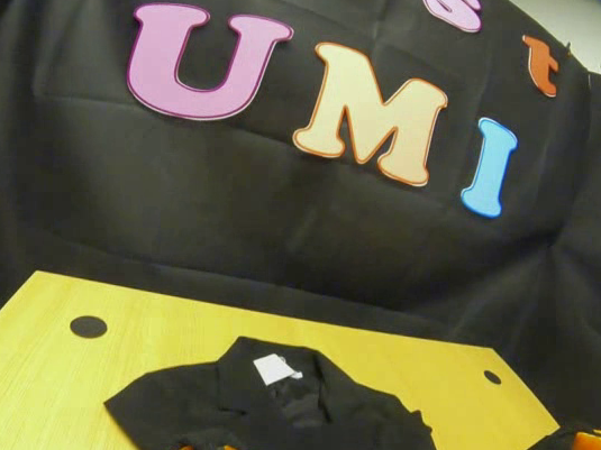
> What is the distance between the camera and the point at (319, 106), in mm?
around 683 mm
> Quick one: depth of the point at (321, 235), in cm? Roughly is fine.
around 76 cm
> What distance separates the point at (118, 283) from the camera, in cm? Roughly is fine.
around 69 cm
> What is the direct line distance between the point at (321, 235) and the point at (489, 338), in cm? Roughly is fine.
around 61 cm
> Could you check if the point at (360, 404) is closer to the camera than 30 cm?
no
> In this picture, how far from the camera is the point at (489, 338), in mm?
around 879 mm
